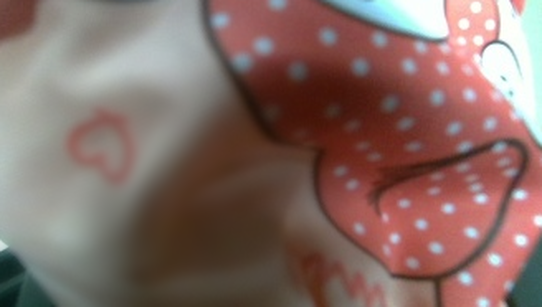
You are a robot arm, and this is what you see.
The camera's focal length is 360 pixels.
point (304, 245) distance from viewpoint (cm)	6
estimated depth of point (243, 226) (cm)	5
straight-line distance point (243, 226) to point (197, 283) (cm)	1
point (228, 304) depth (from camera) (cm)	5
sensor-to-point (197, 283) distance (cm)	5
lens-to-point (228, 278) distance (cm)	5
